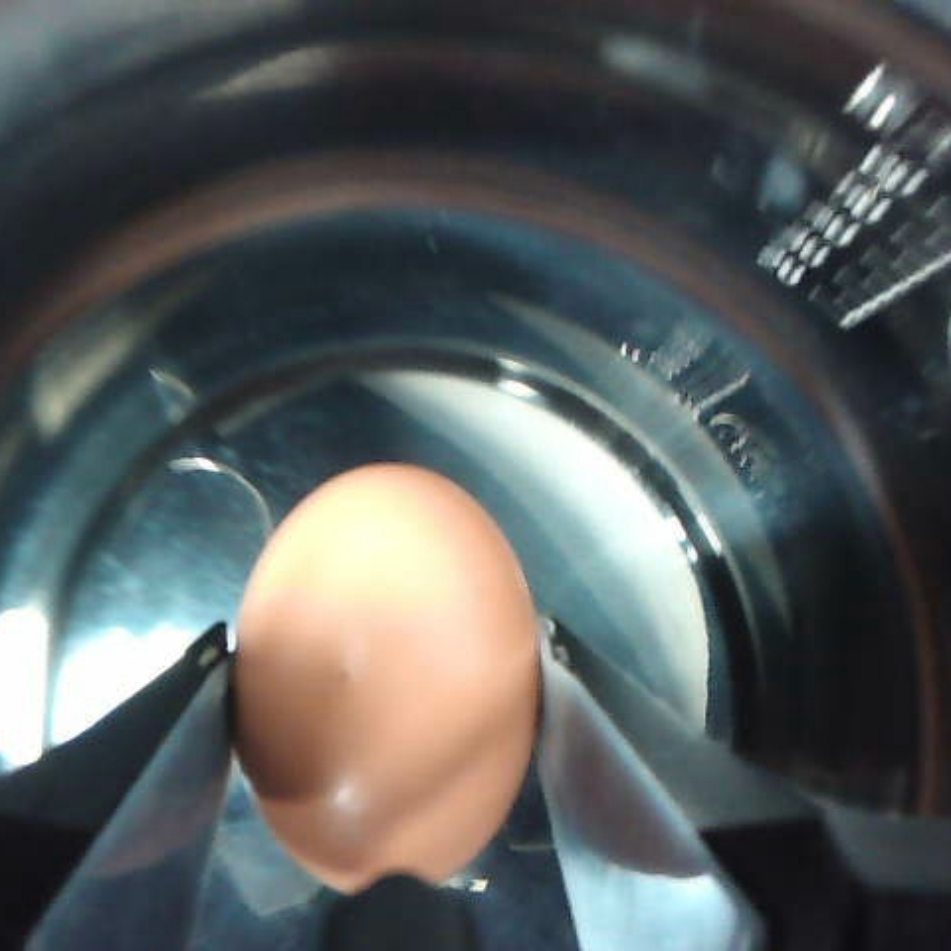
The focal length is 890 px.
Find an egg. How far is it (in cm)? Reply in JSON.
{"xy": [385, 662], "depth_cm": 10.2}
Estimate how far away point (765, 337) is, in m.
0.146
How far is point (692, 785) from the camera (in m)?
0.075
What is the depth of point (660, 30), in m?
0.117
